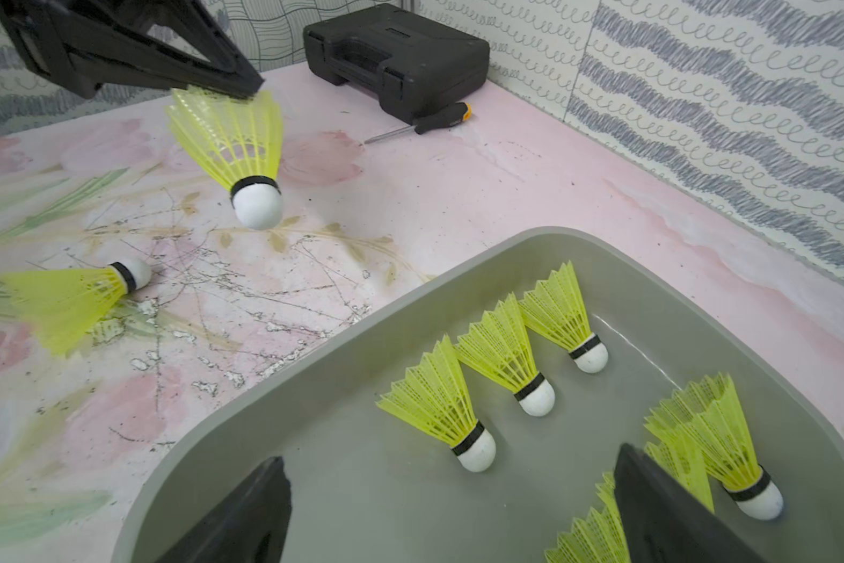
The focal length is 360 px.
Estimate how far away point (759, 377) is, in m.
0.238
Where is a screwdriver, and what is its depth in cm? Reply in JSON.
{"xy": [456, 112], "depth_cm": 50.3}
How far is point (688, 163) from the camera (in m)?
0.476
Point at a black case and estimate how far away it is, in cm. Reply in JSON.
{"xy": [420, 63], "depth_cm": 48.8}
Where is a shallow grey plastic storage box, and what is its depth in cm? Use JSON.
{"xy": [402, 524], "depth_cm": 22.0}
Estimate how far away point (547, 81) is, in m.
0.579
